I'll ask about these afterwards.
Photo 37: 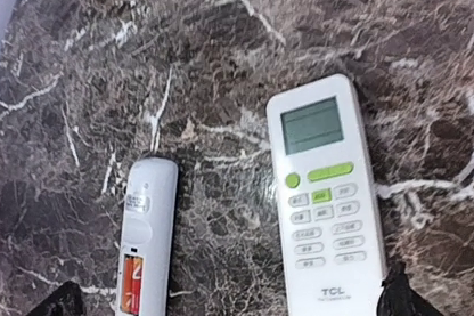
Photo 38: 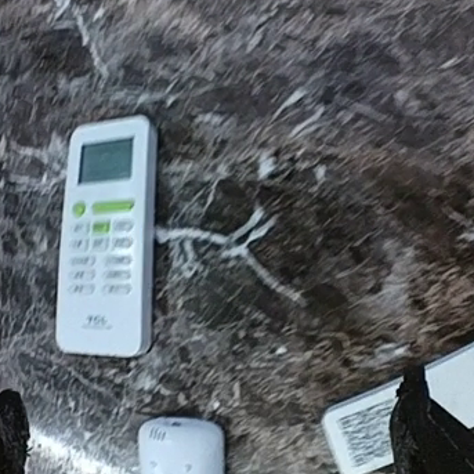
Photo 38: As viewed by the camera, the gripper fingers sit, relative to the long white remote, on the right.
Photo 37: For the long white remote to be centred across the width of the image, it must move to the left.
